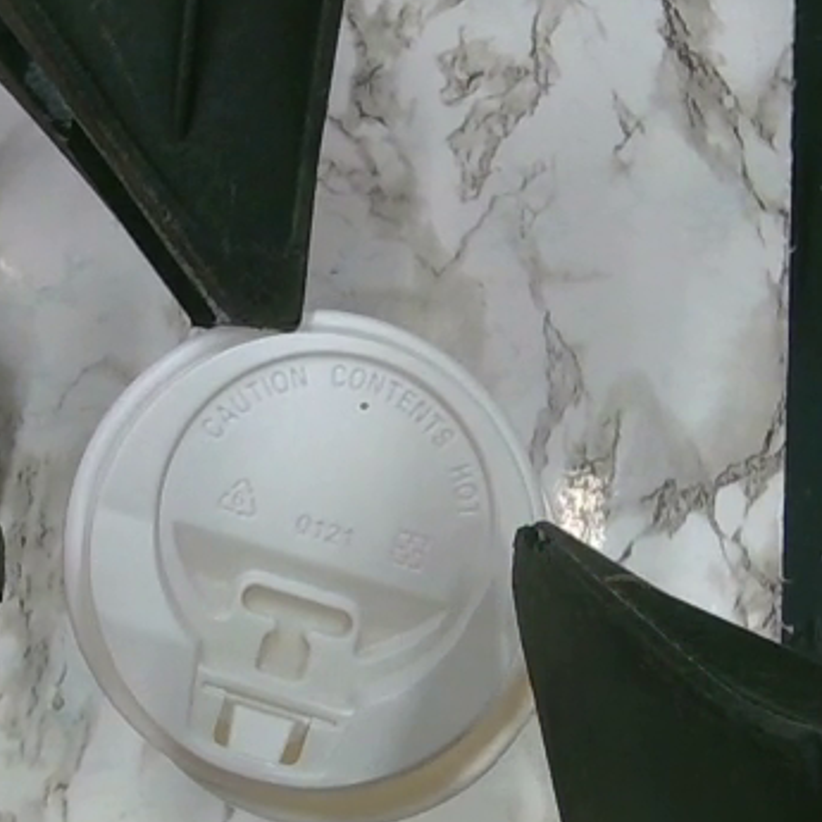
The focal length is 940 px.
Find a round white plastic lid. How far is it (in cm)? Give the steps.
Location: (301, 503)
Edges: (286, 819), (317, 314)
Apparent size = sqrt((317 - 286)**2 + (819 - 314)**2) = 506 px
Actual size ~ 8.8 cm
Distance = focal length * actual size / apparent size = 940 * 8.8 / 506 = 16.3 cm
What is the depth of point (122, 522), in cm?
16.1
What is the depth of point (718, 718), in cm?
8.0
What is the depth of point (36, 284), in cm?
32.5
